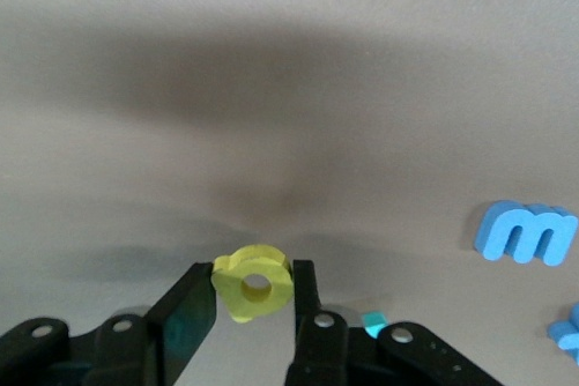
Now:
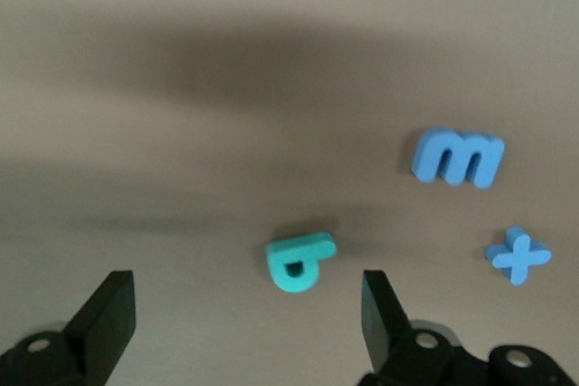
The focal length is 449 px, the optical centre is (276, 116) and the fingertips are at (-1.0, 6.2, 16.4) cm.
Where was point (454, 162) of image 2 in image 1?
[524, 239]
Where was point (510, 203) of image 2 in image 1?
out of view
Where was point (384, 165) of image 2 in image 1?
[445, 240]
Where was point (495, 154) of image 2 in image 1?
[567, 230]
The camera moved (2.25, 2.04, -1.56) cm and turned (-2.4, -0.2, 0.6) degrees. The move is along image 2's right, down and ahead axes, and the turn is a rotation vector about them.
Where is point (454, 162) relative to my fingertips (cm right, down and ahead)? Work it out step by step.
In image 1: (524, 239)
Lens distortion: small
Corrected for the turn = (524, 239) rotated by (2.4, 0.2, -0.6) degrees = (525, 217)
Parallax in x = 525 - 454 = 71 px
Pixels from centre = 525 - 276 = 249 px
Depth = (focal length * move right - pixels from centre * move ahead) / parallax = (449 * 2.25 - 249 * (-1.56)) / 71 = (1010.25 - (-388.44)) / 71 = 1398.69 / 71 = 19.7 cm
Right of the camera = (x - centre x) * depth / focal length = (454 - 276) * 19.7 / 449 = 7.8 cm
Down from the camera = (y - centre y) * depth / focal length = (162 - 116) * 19.7 / 449 = 2.0 cm
Offset = (right, down, depth) - fingertips = (7.8, 2.0, 19.7) - (-1.0, 6.2, 16.4) = (8.8, -4.2, 3.3) cm
Would the fingertips close on that exact spot? no
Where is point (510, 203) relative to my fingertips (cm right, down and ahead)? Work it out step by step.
In image 1: out of view, so can't triangulate
Depth by eye ≈ 21.2 cm
Right of the camera ≈ 11.2 cm
Down from the camera ≈ 4.2 cm
Offset = (right, down, depth) - fingertips = (11.2, 4.2, 21.2) - (-1.0, 6.2, 16.4) = (12.2, -2.0, 4.8) cm
Would the fingertips close on that exact spot? no
